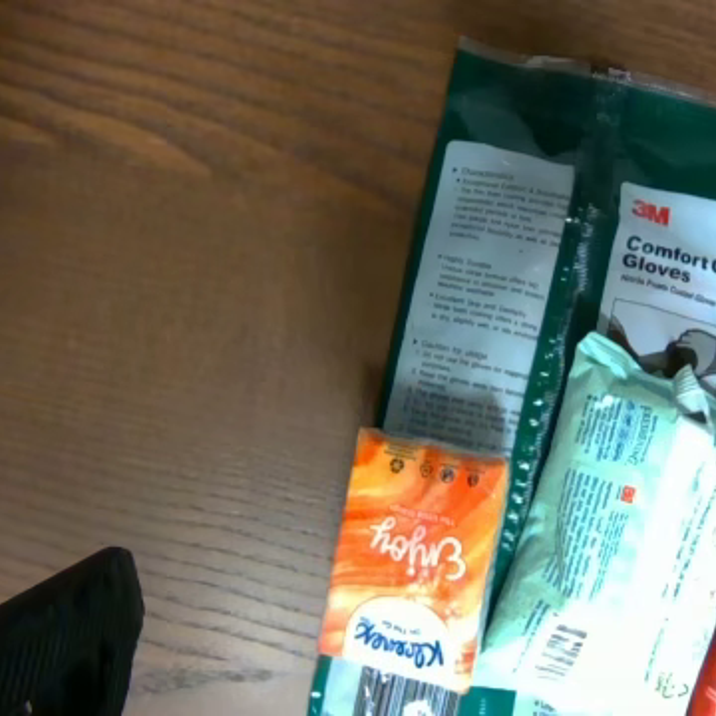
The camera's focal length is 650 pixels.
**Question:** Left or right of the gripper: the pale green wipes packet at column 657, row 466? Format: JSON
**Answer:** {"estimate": "right"}

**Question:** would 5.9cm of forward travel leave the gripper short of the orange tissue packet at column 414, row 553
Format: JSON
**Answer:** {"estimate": true}

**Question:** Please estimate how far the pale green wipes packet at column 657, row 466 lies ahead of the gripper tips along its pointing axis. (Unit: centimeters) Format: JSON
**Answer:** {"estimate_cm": 10.7}

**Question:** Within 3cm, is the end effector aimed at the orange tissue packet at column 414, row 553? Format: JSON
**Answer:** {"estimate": false}

